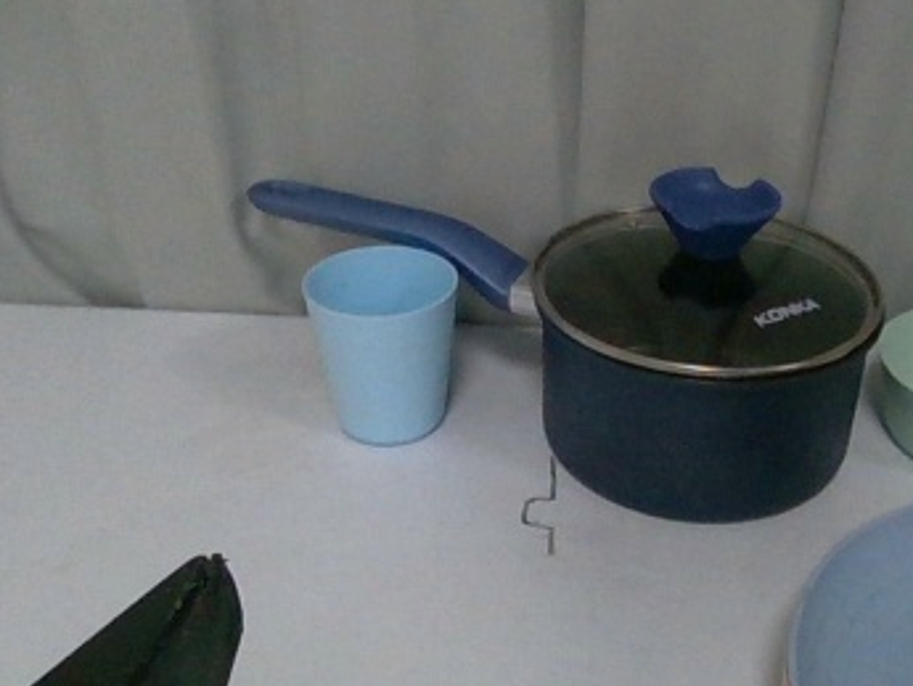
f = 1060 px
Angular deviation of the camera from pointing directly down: 59°
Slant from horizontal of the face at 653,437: 85°
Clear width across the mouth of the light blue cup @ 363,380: 7 centimeters
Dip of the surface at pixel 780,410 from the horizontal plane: 84°
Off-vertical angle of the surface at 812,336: 75°
